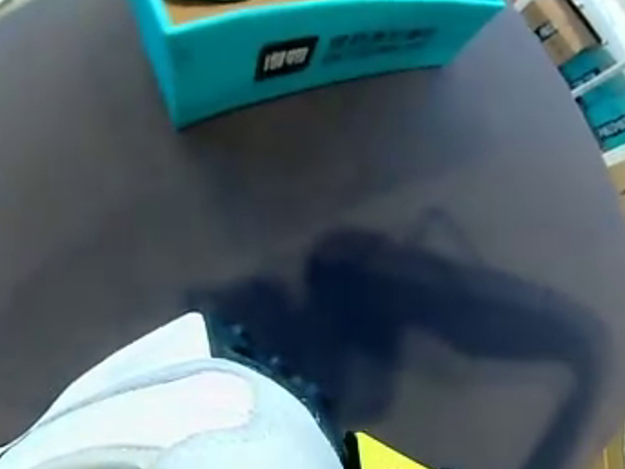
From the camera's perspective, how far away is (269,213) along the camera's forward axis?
1.189ft

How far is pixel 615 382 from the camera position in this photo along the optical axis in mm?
446

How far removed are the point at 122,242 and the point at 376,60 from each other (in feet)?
1.07

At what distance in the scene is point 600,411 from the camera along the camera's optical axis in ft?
1.39

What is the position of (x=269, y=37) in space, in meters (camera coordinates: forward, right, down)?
(0.286, -0.036, -0.164)

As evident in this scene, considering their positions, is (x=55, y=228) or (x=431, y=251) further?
(x=431, y=251)

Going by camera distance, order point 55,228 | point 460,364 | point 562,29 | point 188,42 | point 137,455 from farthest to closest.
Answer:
point 562,29
point 460,364
point 55,228
point 188,42
point 137,455

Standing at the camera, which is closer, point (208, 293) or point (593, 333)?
point (208, 293)

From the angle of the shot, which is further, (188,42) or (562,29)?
(562,29)

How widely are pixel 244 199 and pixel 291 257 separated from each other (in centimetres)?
7.1

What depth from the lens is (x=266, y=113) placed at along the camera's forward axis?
0.39m

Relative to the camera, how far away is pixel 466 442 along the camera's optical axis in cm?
35.6

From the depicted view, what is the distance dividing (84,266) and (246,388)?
0.29m

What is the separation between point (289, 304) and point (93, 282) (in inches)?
7.26

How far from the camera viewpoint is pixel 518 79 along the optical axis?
528 millimetres

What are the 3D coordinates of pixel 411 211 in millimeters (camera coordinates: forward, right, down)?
(404, 106, -26)

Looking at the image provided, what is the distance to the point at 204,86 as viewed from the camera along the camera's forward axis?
0.31 metres

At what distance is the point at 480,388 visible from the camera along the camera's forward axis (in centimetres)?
37.6

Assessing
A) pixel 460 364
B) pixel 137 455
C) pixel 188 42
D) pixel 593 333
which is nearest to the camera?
pixel 137 455

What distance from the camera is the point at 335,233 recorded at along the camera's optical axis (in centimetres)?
37.4

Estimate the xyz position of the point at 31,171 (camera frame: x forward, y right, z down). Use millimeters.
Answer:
(310, -284, -76)

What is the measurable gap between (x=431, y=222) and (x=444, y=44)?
22.8 cm

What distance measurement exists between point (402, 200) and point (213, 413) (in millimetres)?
358
